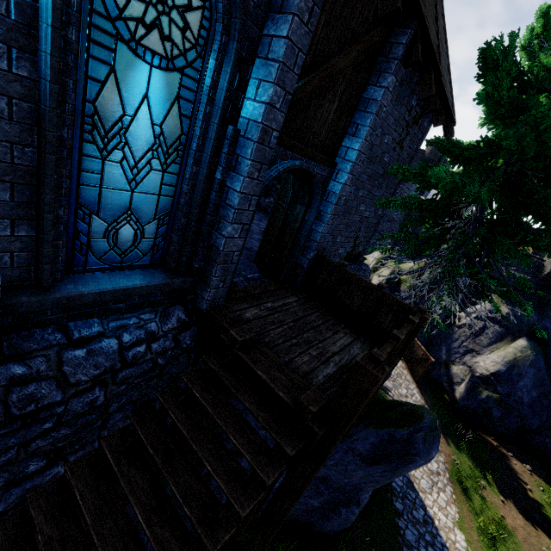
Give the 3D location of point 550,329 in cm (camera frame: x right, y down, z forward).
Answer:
(1874, 367, 1877)

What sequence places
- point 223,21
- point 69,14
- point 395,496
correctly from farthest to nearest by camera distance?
point 395,496, point 223,21, point 69,14

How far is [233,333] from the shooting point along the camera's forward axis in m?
4.18

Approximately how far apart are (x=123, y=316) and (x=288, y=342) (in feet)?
9.03

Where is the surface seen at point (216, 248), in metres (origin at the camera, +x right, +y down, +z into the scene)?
(-0.97, -0.44, 4.52)

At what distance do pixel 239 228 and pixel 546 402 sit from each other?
23.9 m

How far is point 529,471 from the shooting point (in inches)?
625

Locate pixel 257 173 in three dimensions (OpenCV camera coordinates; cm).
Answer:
(-27, -153, 414)

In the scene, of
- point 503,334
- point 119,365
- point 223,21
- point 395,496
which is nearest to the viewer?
point 223,21

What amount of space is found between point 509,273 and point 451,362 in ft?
51.8

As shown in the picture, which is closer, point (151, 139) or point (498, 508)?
point (151, 139)

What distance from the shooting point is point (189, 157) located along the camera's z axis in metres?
3.74

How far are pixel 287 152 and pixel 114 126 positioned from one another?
2.78 meters

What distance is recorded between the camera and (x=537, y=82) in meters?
6.39

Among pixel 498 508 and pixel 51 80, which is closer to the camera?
pixel 51 80

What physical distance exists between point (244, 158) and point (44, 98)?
2216 millimetres

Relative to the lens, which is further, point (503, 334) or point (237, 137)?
point (503, 334)

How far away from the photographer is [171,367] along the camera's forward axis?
4805 millimetres

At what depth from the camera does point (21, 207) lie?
270cm

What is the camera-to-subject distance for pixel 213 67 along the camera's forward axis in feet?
10.9

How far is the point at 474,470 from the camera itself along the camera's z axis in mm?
14648

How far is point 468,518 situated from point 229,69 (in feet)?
60.0

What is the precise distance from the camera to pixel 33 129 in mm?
2477
